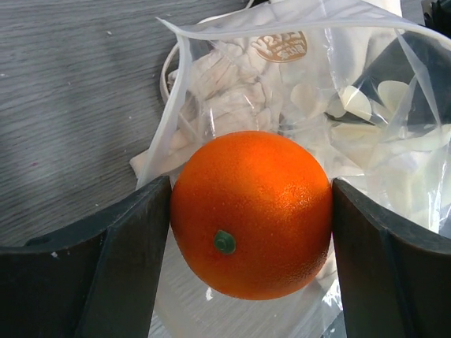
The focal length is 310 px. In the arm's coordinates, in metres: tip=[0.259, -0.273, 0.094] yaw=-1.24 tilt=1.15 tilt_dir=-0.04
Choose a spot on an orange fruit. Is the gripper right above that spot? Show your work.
Orange fruit: pixel (251, 203)
Spot straight below the gripper: (248, 185)
Gap right in the picture ~ -0.021 m
Gap up in the picture ~ -0.006 m
Picture right, in the arm's axes = (cos(yaw), sin(yaw)) = (cos(-1.24), sin(-1.24)) = (0.325, -0.946)
Picture up, in the arm's axes = (-sin(yaw), cos(yaw)) = (0.946, 0.325)
Move = gap right * picture right + gap up * picture up = -0.021 * (0.325, -0.946) + (-0.006) * (0.946, 0.325) = (-0.013, 0.018) m
Target = tip + move = (0.259, -0.273) + (-0.013, 0.018) = (0.246, -0.255) m
Distance to move = sqrt((-0.013)**2 + 0.018**2) = 0.022 m
Lined up (within 0.02 m)? 0.022 >= 0.02, so no
